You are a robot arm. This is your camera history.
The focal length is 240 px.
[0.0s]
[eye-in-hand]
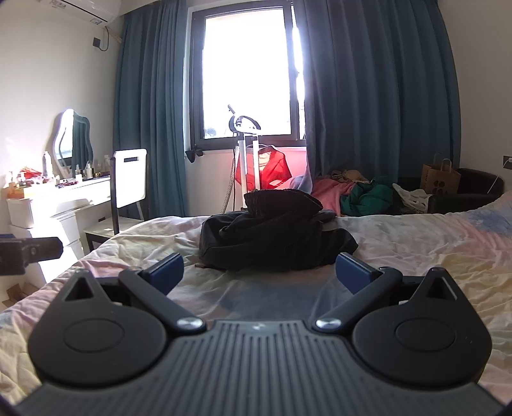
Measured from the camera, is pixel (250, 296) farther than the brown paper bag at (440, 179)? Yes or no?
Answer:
no
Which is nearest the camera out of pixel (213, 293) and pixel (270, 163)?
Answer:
pixel (213, 293)
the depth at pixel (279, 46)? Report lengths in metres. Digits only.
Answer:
1.78
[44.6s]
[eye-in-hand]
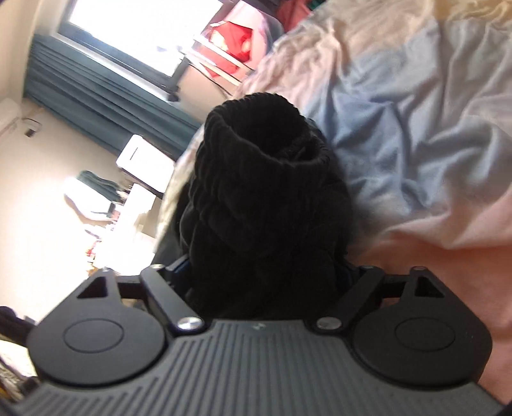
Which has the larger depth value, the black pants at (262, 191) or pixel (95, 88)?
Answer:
pixel (95, 88)
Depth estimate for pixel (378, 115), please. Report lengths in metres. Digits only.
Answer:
0.20
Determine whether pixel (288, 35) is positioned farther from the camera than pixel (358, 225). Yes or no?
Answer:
yes
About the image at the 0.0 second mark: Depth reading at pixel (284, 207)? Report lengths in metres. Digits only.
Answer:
0.54
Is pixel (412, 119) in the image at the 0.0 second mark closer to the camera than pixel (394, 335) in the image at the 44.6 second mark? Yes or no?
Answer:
no
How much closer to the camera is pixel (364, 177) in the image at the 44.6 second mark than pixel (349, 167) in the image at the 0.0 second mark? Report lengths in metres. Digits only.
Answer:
1.52
